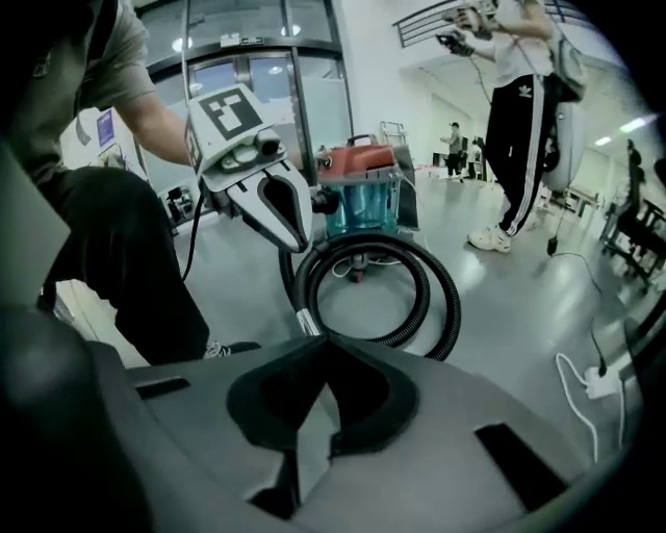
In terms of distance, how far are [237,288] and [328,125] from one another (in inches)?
123.39

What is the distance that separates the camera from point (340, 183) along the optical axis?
18.46 inches

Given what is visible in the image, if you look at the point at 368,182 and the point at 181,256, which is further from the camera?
the point at 181,256

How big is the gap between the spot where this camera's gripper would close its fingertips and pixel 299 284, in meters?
0.30

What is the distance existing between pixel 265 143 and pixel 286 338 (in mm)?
473

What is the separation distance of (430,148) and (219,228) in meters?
5.01

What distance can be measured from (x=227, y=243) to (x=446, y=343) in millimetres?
1449

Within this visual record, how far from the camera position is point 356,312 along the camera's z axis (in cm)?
48.5

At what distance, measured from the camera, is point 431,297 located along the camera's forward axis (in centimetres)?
47.8

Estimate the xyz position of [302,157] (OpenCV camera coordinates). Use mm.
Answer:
(-445, -1784, 2427)

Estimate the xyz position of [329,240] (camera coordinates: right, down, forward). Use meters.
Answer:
(0.004, -0.061, 0.485)

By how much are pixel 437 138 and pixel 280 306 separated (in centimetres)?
548.1

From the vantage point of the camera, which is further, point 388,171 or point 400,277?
point 400,277

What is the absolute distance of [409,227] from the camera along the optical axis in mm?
733

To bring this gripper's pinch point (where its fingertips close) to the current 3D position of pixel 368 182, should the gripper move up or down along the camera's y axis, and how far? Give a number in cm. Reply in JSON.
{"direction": "up", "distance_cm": 29.0}

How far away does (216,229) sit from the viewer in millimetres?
1542

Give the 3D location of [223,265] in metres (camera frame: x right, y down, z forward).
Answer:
(-0.649, 0.033, 0.872)

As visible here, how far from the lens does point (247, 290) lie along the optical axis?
649mm

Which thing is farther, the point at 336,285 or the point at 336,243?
the point at 336,285

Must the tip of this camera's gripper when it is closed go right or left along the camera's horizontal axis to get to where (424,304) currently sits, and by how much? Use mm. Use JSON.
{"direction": "right", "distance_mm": 266}

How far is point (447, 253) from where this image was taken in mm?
650

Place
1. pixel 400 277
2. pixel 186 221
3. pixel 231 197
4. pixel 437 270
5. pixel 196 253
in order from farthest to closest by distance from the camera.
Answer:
1. pixel 186 221
2. pixel 196 253
3. pixel 400 277
4. pixel 437 270
5. pixel 231 197

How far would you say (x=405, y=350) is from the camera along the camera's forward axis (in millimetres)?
357

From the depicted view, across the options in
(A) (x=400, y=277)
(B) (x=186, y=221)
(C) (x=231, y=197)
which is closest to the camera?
(C) (x=231, y=197)

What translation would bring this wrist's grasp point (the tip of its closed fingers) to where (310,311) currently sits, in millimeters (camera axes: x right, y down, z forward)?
(-35, 70, 261)

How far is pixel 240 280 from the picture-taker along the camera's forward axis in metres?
0.72

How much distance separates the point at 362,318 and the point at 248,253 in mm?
820
